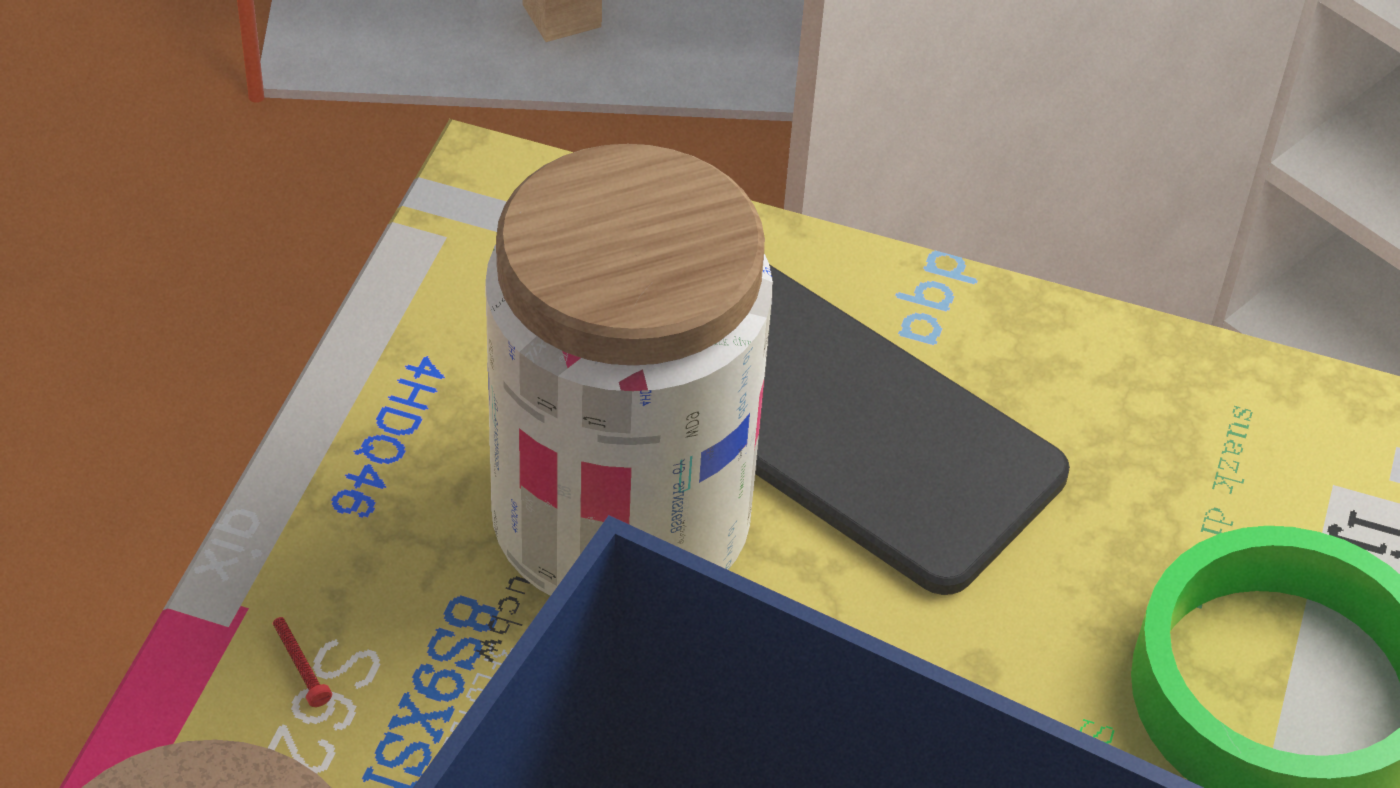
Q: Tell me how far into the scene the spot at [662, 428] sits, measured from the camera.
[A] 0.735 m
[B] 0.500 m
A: A
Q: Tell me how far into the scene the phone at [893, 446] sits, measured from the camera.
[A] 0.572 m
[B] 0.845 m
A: B
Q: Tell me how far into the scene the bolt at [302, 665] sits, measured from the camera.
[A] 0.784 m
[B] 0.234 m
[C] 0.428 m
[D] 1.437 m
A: A
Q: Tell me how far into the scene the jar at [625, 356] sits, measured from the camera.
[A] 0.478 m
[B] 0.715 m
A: B
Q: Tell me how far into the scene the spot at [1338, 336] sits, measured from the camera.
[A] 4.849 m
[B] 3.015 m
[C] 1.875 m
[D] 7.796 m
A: C
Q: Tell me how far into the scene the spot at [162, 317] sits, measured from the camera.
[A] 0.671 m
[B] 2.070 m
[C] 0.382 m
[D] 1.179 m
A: B
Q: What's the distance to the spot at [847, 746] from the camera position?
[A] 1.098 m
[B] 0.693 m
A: B
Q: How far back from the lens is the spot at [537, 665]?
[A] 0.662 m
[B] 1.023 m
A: A
